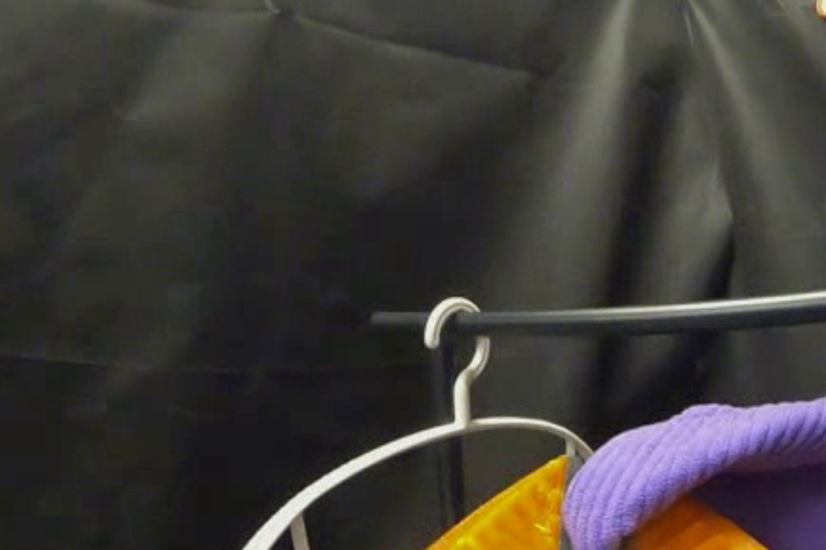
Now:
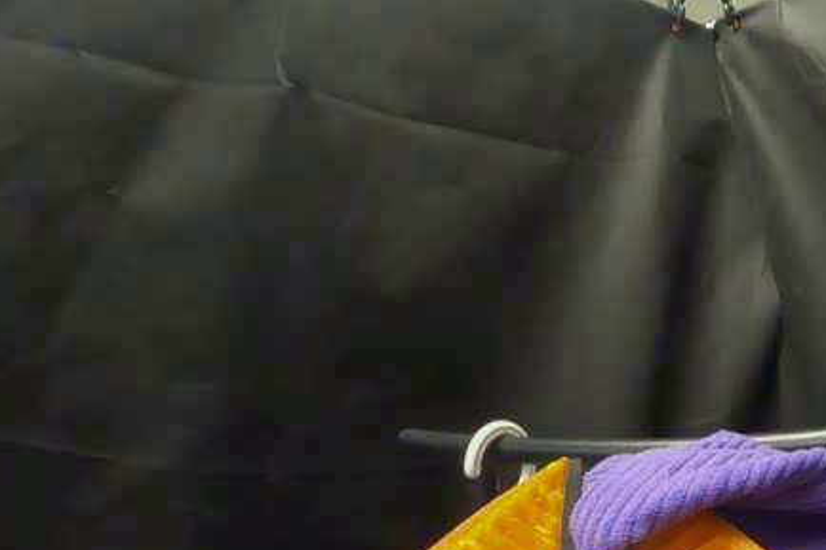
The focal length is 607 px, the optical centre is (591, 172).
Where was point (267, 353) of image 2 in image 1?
[254, 253]
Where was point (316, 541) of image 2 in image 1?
[297, 439]
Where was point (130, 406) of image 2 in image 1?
[129, 307]
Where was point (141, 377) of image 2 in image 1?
[140, 280]
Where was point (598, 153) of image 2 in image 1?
[561, 77]
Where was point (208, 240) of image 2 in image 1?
[202, 153]
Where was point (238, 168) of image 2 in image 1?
[230, 88]
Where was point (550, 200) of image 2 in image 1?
[514, 119]
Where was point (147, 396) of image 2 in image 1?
[144, 297]
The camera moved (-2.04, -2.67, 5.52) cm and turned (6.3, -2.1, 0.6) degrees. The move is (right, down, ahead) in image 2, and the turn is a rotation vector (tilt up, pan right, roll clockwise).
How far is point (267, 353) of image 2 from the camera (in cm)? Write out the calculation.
Match in image 1: (254, 253)
Lens distortion: too large to triangulate
Depth by eye: about 41.2 cm
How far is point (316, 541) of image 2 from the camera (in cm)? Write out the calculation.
Match in image 1: (297, 439)
Lens distortion: too large to triangulate
Depth by eye: about 37.2 cm
